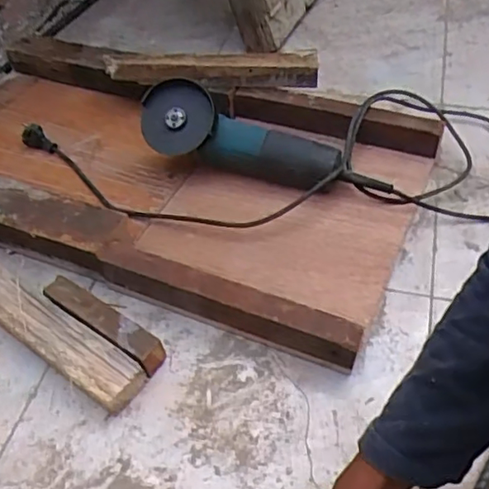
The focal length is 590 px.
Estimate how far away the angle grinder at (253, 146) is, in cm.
79.4
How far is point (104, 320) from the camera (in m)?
0.64
